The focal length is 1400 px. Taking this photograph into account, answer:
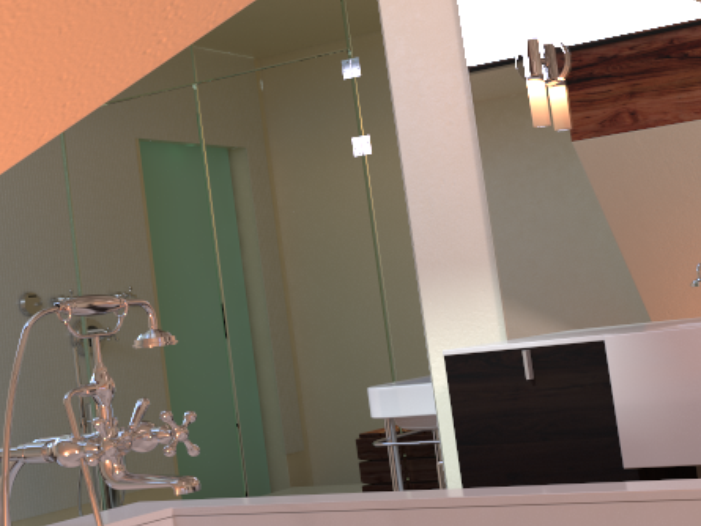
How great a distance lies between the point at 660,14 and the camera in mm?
3204

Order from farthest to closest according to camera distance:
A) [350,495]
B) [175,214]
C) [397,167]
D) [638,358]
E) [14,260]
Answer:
[14,260], [175,214], [397,167], [638,358], [350,495]

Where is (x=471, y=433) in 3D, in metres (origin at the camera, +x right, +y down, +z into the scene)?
(0.27, 0.37, 3.07)

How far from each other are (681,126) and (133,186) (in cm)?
273

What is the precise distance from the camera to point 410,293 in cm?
476

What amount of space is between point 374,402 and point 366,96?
1389 mm

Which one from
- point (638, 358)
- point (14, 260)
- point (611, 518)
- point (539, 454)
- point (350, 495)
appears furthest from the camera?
point (14, 260)

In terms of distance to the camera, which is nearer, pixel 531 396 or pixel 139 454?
pixel 531 396

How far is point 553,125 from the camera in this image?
3343 millimetres

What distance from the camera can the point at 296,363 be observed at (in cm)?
502

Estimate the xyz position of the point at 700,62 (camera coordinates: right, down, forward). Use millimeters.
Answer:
(798, -459, 3153)

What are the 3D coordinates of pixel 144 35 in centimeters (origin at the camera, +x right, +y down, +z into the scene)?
(-13, -14, 87)

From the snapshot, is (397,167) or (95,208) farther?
(95,208)

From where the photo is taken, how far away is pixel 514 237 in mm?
3402

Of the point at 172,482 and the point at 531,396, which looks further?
the point at 531,396

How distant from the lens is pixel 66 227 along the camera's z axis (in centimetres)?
557

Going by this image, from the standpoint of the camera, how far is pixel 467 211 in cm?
348

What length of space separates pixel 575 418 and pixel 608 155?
68 centimetres

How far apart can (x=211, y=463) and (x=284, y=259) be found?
83cm

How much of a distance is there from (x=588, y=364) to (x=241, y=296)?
2.39 metres

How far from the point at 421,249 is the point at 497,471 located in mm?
715

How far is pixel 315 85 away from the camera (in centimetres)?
495

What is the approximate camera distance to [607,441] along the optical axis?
291 cm
